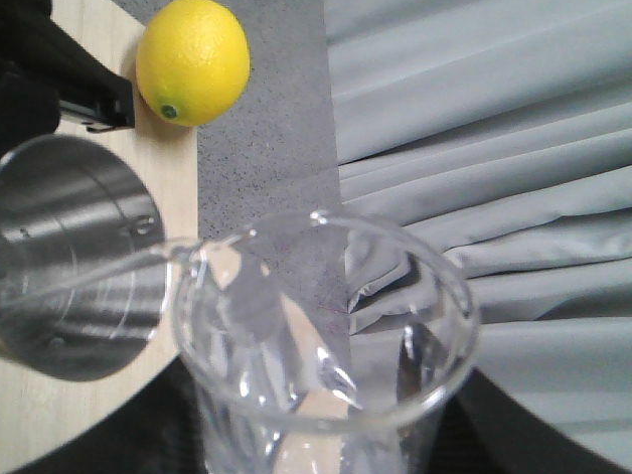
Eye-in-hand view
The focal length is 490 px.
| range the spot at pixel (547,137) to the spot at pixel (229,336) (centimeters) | 55.3 |
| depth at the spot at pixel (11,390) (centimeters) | 20.5 |
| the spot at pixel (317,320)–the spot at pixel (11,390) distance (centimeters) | 16.2 |
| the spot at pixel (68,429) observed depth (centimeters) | 22.5 |
